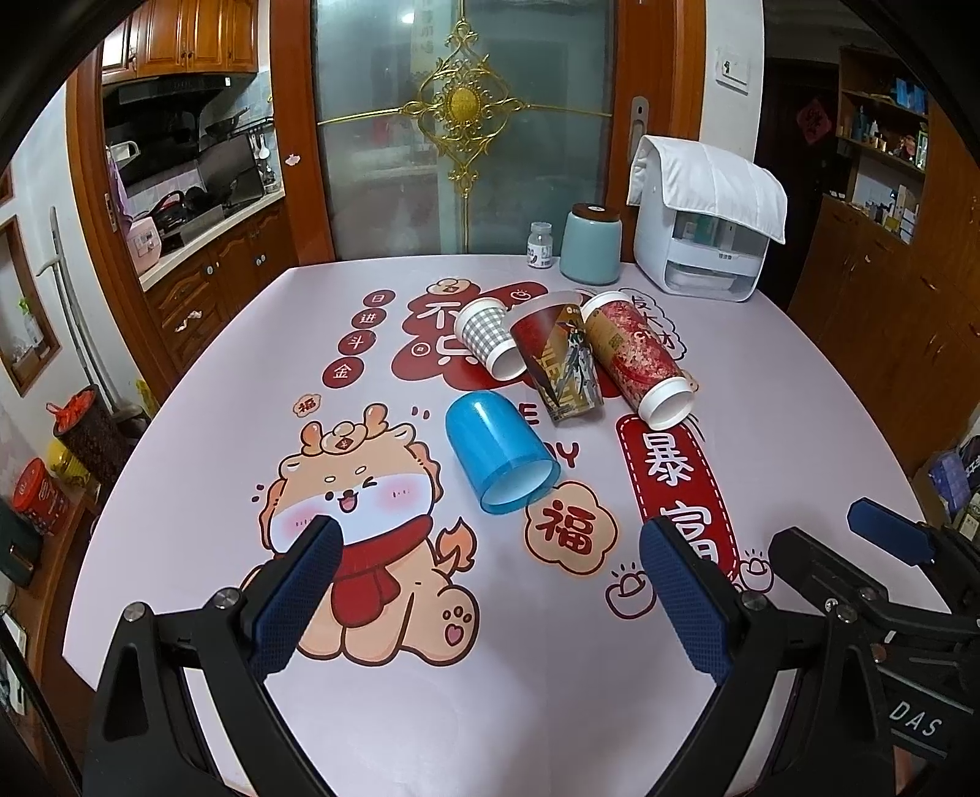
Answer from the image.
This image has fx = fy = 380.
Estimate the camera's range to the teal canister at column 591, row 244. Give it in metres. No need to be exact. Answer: 0.59m
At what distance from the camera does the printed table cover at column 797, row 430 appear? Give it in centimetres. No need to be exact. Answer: 39cm
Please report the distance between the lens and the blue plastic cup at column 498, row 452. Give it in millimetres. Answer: 296mm
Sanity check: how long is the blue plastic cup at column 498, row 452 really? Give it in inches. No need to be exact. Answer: 4in
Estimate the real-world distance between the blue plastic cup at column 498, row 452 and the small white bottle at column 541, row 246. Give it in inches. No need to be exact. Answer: 20in
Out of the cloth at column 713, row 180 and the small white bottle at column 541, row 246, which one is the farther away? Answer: the small white bottle
